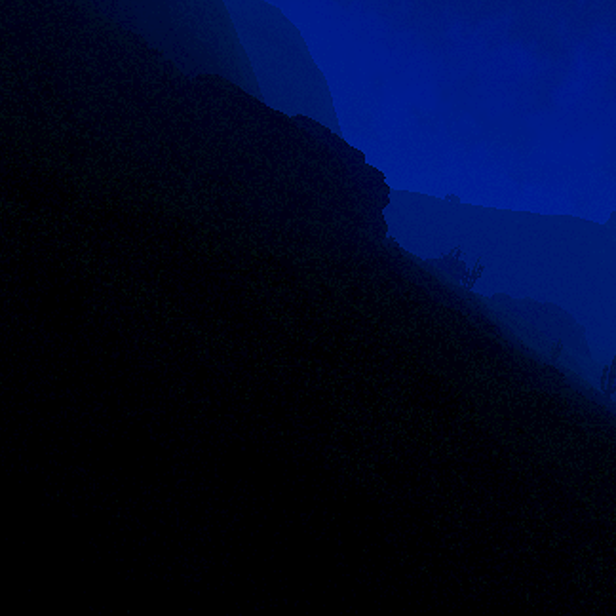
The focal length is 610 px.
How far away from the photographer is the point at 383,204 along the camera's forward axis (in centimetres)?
4694

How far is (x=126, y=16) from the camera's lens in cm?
4332

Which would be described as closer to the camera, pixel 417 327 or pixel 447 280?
pixel 417 327

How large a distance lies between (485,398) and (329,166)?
2306cm

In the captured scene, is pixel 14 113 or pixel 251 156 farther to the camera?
pixel 251 156

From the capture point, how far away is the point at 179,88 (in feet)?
115

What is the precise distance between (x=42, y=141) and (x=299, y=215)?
12290 millimetres

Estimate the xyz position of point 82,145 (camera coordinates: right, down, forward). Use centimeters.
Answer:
(-713, -541, 2053)

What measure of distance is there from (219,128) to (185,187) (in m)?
8.75

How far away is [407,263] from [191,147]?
797 inches

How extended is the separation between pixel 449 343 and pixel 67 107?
1750 centimetres

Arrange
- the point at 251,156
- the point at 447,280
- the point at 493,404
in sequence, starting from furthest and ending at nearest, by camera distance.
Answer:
the point at 447,280
the point at 251,156
the point at 493,404

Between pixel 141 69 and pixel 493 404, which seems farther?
pixel 141 69

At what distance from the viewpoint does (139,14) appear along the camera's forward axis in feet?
149

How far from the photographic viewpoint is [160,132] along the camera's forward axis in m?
27.5

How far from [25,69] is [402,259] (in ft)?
84.5

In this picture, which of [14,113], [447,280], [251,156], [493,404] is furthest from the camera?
[447,280]

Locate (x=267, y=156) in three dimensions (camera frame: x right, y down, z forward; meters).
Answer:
(-2.12, -8.26, 32.64)

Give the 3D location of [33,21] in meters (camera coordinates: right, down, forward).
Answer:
(-11.21, -11.96, 25.70)

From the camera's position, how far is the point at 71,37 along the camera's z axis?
88.1ft

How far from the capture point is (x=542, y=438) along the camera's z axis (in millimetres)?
18725

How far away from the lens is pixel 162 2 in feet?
165

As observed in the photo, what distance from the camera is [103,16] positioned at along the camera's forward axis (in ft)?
121
